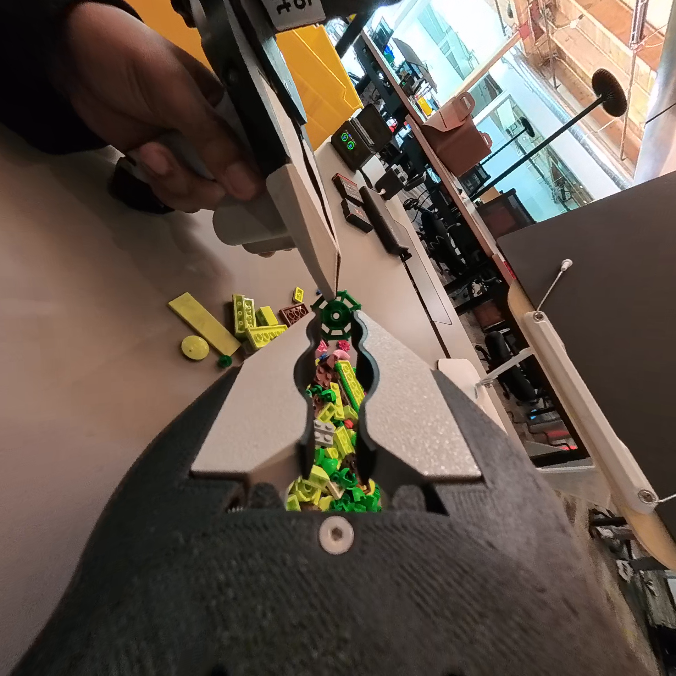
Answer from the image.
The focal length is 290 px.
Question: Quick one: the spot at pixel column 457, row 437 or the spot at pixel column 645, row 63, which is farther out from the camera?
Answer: The spot at pixel column 645, row 63.

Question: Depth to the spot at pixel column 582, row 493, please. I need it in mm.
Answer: 1767 mm.

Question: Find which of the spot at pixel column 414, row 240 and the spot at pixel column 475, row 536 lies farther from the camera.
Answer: The spot at pixel column 414, row 240.

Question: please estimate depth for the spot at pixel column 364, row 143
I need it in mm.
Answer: 528 mm.

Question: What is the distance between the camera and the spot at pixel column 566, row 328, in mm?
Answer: 332 mm.

